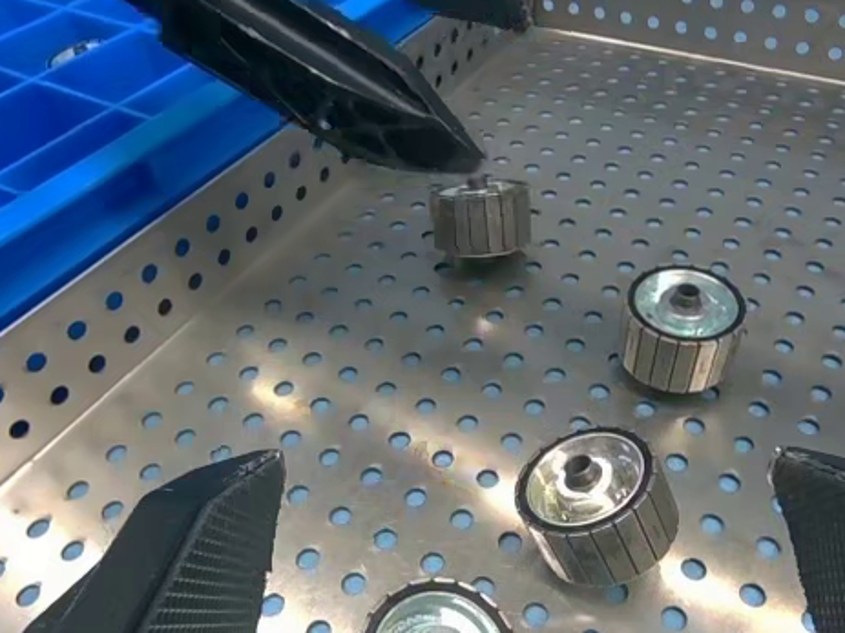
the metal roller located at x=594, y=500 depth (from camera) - 18.2 centimeters
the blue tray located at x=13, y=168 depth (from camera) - 27.4 centimeters
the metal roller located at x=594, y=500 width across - 3.6 centimeters
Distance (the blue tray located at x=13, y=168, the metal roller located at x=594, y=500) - 25.1 centimeters
